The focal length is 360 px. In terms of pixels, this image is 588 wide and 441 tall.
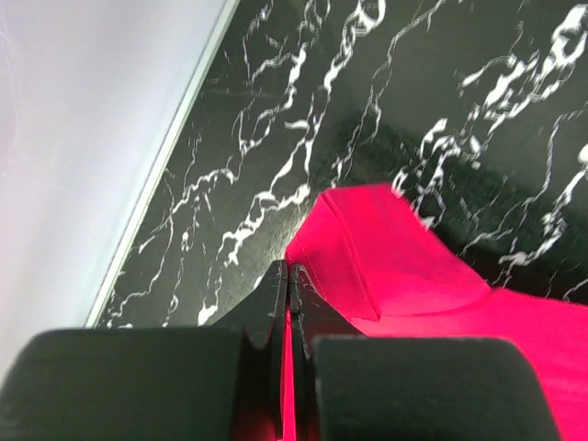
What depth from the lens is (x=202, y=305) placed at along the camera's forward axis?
1.231 feet

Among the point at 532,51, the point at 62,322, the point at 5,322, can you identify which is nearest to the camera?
the point at 532,51

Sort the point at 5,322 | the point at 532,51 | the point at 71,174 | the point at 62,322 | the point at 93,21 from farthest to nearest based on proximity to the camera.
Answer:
1. the point at 62,322
2. the point at 5,322
3. the point at 71,174
4. the point at 532,51
5. the point at 93,21

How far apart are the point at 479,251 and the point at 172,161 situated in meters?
0.30

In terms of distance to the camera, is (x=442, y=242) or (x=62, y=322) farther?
(x=62, y=322)

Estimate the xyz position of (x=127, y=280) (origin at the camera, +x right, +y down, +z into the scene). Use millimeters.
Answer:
(-187, 63, 396)

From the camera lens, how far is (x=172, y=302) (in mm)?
384

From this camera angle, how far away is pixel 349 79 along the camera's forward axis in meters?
0.32

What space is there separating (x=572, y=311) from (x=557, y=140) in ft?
0.46

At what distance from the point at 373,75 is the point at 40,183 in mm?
297

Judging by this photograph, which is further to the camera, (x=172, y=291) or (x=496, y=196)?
(x=172, y=291)

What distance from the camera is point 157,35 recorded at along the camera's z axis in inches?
12.46

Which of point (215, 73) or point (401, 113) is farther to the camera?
point (215, 73)

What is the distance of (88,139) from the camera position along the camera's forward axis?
1.025 ft

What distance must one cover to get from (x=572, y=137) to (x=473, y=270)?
5.11 inches

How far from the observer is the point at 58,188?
313 mm

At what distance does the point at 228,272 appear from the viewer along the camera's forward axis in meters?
0.36

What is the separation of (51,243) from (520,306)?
42.5 cm

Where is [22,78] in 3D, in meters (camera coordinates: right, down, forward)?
(-0.185, -0.098, 0.240)

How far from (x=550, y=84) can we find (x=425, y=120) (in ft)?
0.32

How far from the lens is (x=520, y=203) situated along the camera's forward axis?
0.29 m

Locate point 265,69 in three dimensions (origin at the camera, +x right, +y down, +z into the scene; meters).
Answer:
(-0.029, -0.146, 0.337)

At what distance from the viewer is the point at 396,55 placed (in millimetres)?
307
